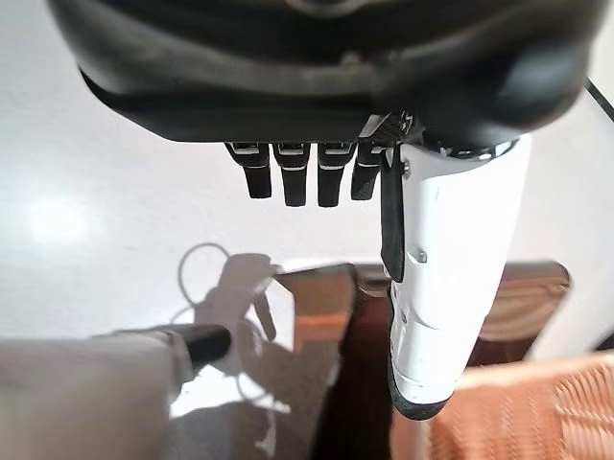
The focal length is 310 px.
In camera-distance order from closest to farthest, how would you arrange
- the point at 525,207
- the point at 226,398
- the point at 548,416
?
the point at 548,416 < the point at 226,398 < the point at 525,207

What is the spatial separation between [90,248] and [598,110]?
5.535ft

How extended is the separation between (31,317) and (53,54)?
53.0cm

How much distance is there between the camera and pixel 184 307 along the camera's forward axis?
1.795 ft

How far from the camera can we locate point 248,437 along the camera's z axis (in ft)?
1.687

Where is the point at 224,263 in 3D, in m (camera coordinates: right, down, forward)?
(-0.173, 0.071, 0.593)

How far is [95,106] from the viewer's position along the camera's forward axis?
2.052 feet

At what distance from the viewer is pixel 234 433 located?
1.673 feet

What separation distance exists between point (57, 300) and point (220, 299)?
9.83 inches

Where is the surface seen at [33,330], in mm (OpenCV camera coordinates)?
(-433, 160, 476)

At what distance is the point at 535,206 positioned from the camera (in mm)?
898

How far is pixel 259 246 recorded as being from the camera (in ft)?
2.048

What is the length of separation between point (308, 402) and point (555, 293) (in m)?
0.423

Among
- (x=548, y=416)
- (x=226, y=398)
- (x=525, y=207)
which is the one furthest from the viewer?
(x=525, y=207)

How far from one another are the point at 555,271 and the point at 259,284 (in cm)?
45.8

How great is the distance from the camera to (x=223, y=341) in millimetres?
536

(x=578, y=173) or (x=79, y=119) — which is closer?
(x=79, y=119)

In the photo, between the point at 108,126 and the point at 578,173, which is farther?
the point at 578,173

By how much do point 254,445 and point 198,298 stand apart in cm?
26.0

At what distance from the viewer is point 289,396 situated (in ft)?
1.807

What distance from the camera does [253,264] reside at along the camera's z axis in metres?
0.609

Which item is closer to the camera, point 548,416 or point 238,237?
point 548,416

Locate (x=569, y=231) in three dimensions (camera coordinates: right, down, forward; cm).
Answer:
(75.0, 1.6, 91.7)
